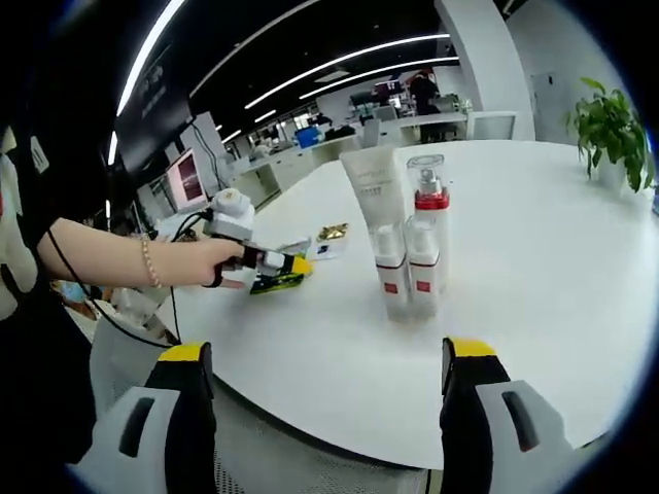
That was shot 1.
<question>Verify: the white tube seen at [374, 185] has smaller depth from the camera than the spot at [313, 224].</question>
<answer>Yes</answer>
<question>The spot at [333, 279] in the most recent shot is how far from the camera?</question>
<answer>~36 cm</answer>
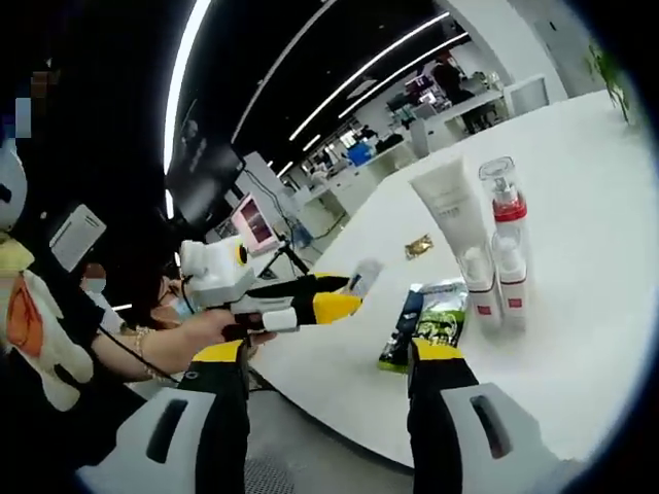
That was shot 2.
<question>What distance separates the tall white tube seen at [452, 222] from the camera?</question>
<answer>~20 cm</answer>
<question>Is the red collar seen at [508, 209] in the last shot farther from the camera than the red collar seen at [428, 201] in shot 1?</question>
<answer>No</answer>
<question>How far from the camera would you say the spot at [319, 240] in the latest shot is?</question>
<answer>~408 cm</answer>
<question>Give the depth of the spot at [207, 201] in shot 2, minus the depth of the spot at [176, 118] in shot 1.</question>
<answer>32 cm</answer>
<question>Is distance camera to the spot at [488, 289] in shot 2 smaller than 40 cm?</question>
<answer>Yes</answer>
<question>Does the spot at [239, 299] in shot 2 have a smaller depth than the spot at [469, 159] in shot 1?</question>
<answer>Yes</answer>
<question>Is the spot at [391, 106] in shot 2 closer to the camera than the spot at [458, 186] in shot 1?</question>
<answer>No</answer>
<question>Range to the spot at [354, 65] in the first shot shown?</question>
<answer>~406 cm</answer>
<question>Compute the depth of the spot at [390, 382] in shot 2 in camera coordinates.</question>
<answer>~24 cm</answer>
